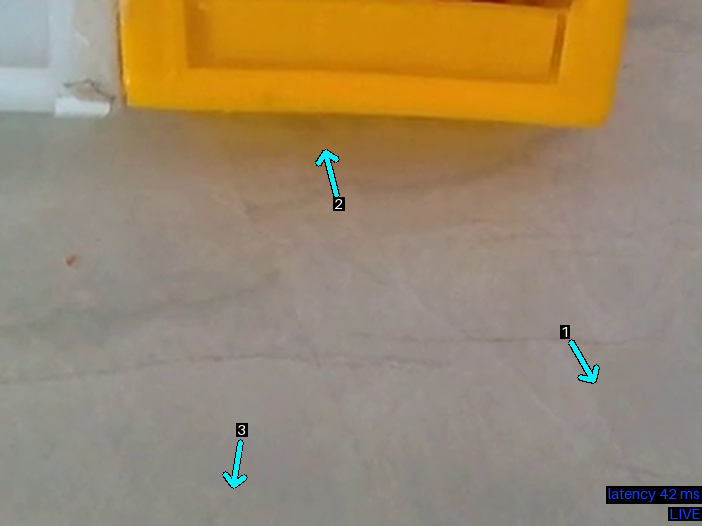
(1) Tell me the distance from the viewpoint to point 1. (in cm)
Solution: about 20.1 centimetres
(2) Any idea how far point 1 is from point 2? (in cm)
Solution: about 9.4 centimetres
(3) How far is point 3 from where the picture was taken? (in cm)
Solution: about 18.3 centimetres
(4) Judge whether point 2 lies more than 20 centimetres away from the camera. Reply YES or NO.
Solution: YES
